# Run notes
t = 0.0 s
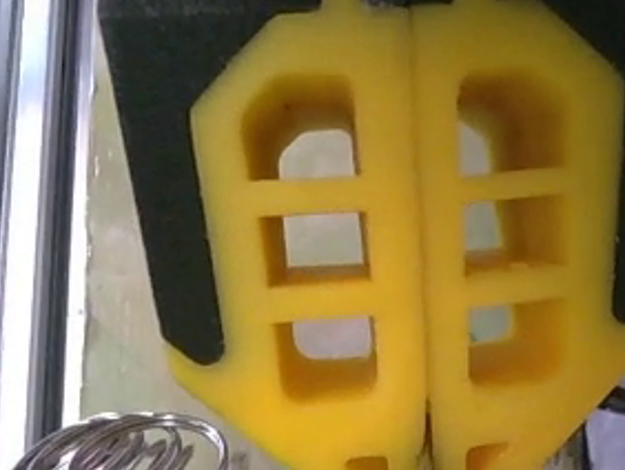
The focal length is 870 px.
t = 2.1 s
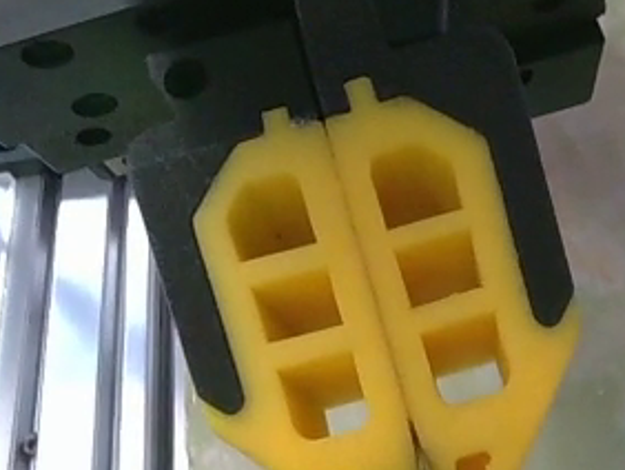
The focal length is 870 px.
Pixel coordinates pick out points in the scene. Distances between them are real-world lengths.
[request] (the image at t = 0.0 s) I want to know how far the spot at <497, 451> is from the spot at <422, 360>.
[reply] 0.6 in
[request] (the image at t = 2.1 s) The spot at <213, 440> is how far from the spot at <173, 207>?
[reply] 8.1 in
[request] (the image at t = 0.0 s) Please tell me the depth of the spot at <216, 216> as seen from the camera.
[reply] 3.1 in
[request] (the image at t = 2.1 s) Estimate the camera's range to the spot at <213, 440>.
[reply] 12.1 in
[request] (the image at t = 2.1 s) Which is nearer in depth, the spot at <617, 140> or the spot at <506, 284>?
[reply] the spot at <506, 284>
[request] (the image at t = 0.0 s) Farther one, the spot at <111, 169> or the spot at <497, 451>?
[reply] the spot at <111, 169>
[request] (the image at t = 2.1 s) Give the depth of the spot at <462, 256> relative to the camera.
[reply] 4.5 in
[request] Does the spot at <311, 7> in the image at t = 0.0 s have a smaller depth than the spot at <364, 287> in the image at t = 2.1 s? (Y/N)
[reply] Y
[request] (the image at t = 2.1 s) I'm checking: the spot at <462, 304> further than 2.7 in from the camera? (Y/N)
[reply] Y
